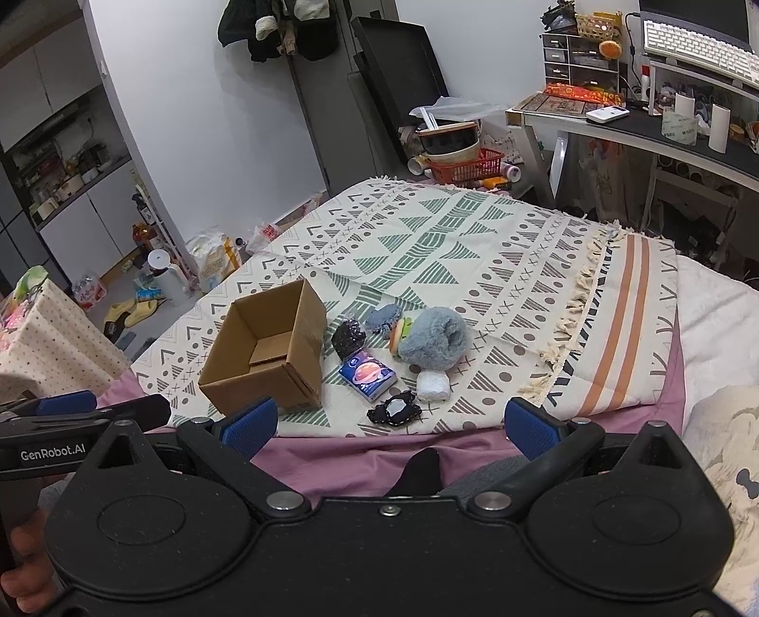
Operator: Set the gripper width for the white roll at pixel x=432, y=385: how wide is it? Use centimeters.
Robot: roughly 4.3cm
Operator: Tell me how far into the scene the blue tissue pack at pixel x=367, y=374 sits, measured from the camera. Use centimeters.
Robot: roughly 48.4cm
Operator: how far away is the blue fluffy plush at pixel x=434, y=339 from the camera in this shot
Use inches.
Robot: roughly 17.4in
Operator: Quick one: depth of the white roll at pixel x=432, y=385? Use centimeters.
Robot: roughly 44.9cm
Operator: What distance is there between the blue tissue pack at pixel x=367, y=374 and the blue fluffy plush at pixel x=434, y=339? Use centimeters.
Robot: roughly 10.9cm
